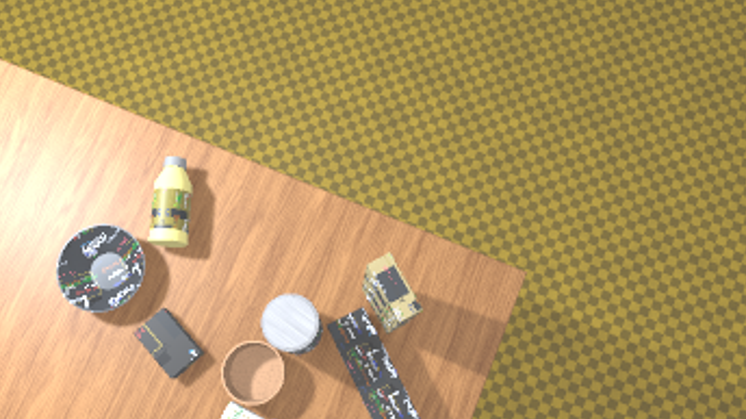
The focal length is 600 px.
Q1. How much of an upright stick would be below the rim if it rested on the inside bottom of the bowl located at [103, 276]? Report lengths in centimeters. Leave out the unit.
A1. 2.8

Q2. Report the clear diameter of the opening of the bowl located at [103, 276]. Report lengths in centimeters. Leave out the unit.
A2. 11.4

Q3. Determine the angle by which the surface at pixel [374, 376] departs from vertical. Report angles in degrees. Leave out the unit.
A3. 90

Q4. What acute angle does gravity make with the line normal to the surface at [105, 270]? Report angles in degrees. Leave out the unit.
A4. 1

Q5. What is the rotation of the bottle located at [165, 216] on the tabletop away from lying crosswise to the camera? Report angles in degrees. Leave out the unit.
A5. 88

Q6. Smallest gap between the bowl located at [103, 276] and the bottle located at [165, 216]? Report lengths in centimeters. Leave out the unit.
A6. 1.2

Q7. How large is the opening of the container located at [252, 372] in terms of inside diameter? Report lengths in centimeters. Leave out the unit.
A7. 7.5

